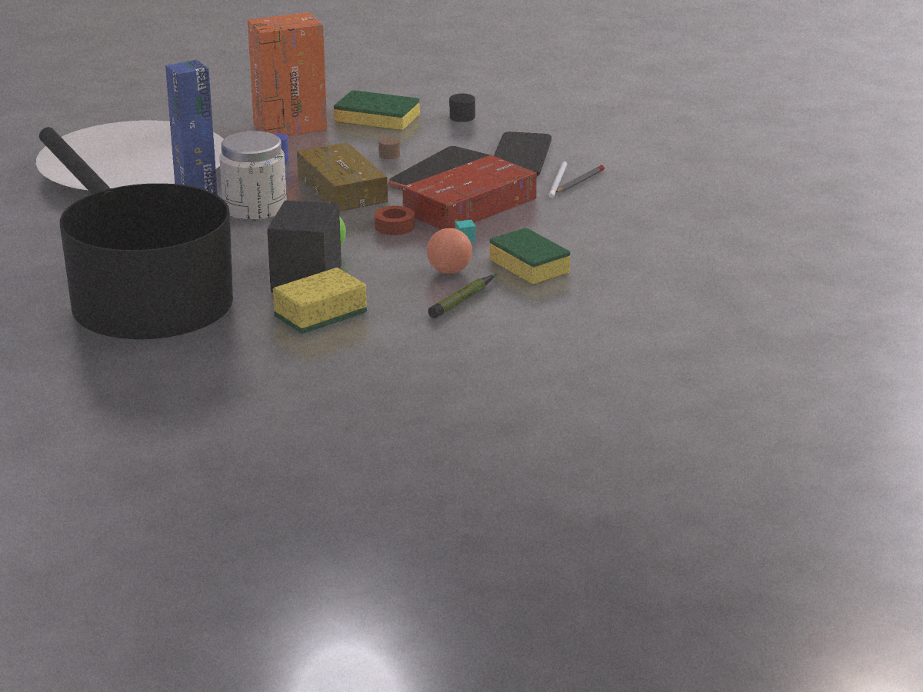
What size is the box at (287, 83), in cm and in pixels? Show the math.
Actual span ≈ 17.2 cm
Opposite edges: (284, 16), (291, 135)
Span in pixels = √((291 - 284)² + (135 - 16)²) = 119 px
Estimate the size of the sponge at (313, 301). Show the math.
Actual span ≈ 11.3 cm
Opposite edges: (275, 314), (366, 285)
Span in pixels = √((366 - 275)² + (314 - 285)²) = 96 px
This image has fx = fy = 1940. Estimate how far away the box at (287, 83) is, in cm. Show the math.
Depth = focal length × actual span / span in pixels = 1940 × 17.2 / 119 = 280.4 cm
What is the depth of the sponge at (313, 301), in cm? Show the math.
Depth = focal length × actual span / span in pixels = 1940 × 11.3 / 96 = 228.4 cm
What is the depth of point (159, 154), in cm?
277.3
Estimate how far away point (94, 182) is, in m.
2.387
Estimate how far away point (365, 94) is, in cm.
292.0
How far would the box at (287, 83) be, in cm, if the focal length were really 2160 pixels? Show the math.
Depth = focal length × actual span / span in pixels = 2160 × 17.2 / 119 = 312.2 cm
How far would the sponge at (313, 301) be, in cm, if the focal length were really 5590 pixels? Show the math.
Depth = focal length × actual span / span in pixels = 5590 × 11.3 / 96 = 658.0 cm
